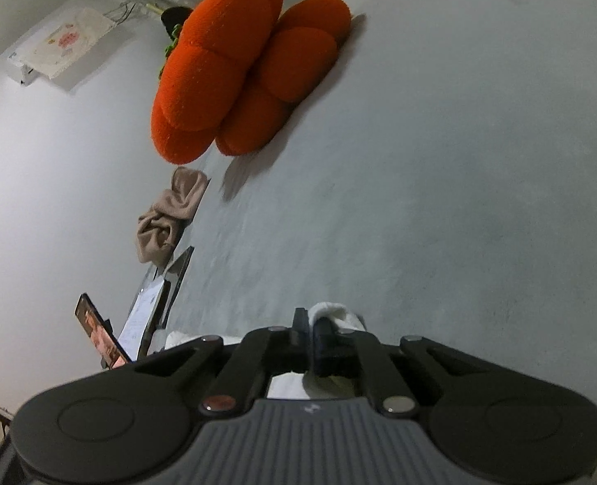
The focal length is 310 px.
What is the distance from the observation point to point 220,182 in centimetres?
67.4

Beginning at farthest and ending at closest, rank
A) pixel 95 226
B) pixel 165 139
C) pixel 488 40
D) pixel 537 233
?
pixel 95 226, pixel 165 139, pixel 488 40, pixel 537 233

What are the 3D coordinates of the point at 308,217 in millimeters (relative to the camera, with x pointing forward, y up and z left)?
(240, 19, -8)

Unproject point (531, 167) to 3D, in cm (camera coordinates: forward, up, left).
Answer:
(9.6, 3.1, -9.5)

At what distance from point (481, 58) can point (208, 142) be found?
0.428 meters

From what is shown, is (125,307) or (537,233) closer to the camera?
(537,233)

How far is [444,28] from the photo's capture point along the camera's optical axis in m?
0.194

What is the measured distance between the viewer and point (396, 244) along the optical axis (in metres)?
0.147

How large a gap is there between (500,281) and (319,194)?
169mm

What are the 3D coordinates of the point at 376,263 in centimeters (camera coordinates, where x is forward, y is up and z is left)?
(15.3, -1.1, -4.0)

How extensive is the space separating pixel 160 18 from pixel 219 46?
2.664 meters

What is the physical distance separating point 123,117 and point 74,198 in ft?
2.165

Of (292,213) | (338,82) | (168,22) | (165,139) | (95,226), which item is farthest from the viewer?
(168,22)

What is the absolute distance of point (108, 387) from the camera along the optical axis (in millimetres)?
56

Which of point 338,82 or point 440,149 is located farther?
point 338,82

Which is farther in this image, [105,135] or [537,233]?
[105,135]

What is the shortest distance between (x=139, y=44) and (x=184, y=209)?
2106mm

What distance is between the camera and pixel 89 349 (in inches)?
51.04

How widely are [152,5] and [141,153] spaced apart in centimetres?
153.1

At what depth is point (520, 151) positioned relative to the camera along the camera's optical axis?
0.337 feet

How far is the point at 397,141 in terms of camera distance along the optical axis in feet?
0.607

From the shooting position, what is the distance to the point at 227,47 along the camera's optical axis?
338 millimetres

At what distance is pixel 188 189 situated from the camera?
0.837 meters
